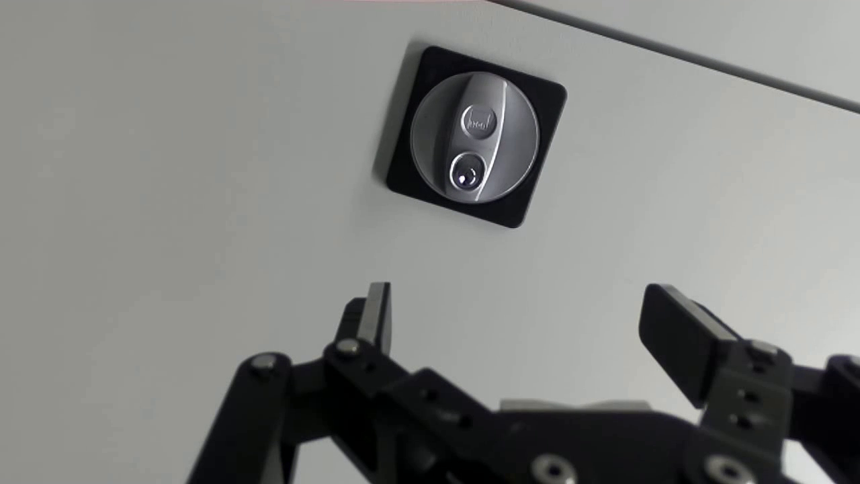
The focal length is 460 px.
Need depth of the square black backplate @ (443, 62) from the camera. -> 26.4 centimeters
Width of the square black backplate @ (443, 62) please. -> 8.5 centimeters
